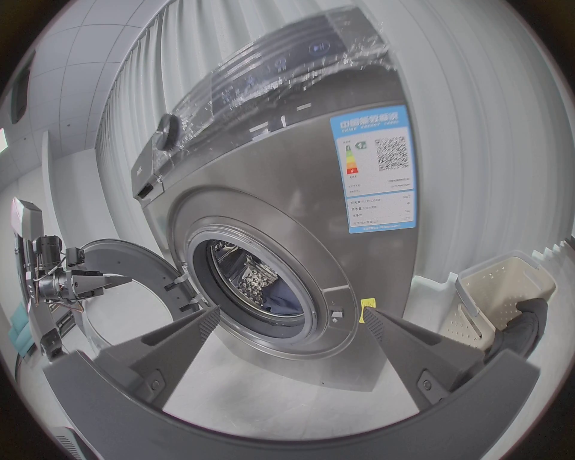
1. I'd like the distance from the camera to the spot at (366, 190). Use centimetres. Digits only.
12.8
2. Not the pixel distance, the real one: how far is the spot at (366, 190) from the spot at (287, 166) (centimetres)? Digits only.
7.8
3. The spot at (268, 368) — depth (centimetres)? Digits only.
46.9
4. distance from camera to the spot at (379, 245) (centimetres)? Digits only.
14.4
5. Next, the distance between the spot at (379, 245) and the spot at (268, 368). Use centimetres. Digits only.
63.0
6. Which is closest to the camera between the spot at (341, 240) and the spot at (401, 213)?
spot at (401, 213)
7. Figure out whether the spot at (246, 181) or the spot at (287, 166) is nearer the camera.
spot at (287, 166)
